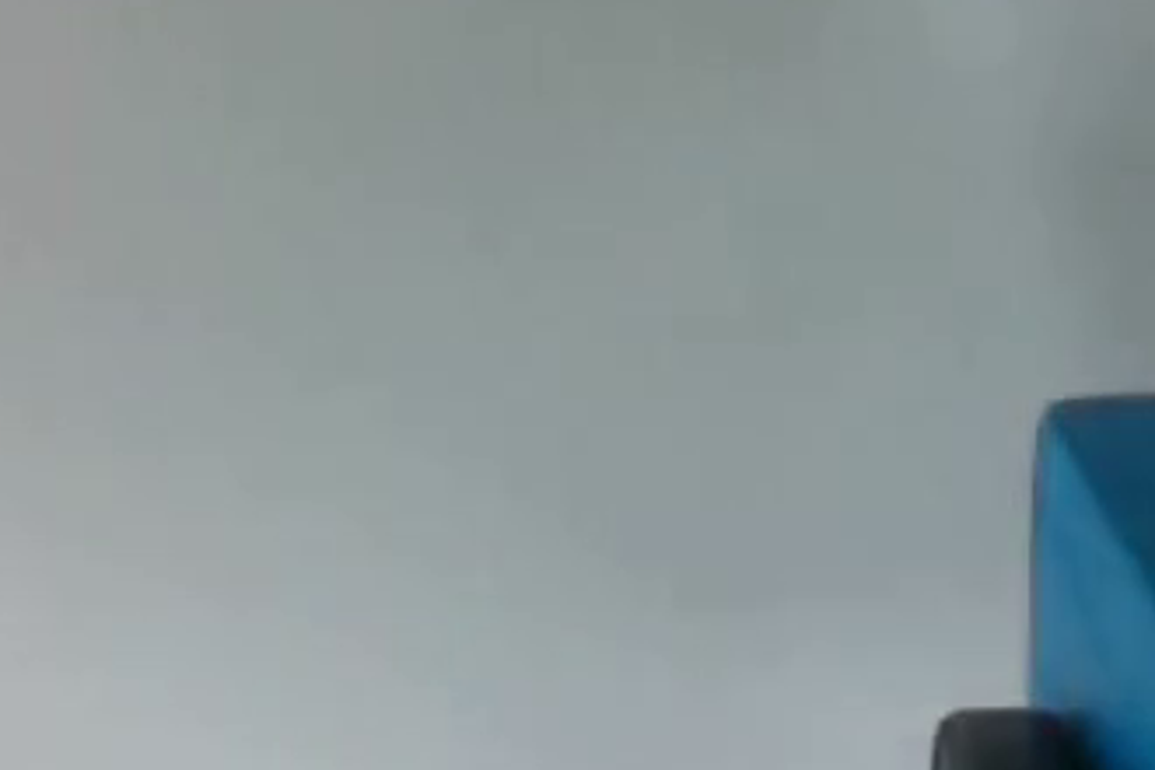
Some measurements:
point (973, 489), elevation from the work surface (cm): 0.0
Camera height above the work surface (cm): 15.3
